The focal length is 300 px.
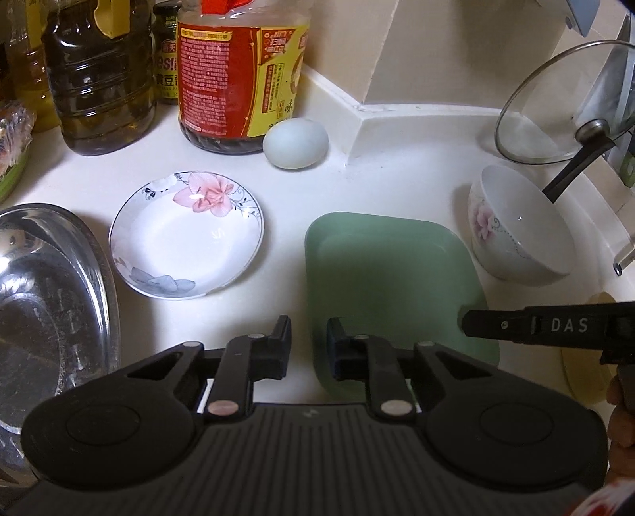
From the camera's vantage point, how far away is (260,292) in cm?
18.3

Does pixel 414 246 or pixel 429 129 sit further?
pixel 429 129

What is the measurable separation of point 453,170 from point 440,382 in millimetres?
314

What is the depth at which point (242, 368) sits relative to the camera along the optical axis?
0.079 metres

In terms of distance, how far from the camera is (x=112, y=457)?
37 mm

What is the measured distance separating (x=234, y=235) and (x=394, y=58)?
0.196 m

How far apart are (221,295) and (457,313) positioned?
16.8 centimetres

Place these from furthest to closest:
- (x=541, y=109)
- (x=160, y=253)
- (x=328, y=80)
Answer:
(x=541, y=109) → (x=328, y=80) → (x=160, y=253)

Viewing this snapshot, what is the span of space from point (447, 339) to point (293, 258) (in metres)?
0.124

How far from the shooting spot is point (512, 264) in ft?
0.609

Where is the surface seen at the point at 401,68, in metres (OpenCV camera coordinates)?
(0.081, -0.164, 0.217)

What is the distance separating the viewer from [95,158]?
0.222m

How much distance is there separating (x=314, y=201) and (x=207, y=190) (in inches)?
3.34

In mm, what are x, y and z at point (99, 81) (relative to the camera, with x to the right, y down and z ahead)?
(-182, -148, 175)

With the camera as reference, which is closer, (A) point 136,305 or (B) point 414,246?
(A) point 136,305

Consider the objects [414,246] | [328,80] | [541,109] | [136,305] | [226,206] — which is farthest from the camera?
[541,109]

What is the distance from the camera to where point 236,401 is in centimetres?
6.3

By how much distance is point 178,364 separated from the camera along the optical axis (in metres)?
0.079

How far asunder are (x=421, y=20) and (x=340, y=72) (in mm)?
94

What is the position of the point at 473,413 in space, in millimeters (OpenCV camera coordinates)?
(37, 36, 52)

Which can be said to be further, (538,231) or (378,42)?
(538,231)

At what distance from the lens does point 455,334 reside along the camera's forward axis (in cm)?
19.0

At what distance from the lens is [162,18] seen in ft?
0.654
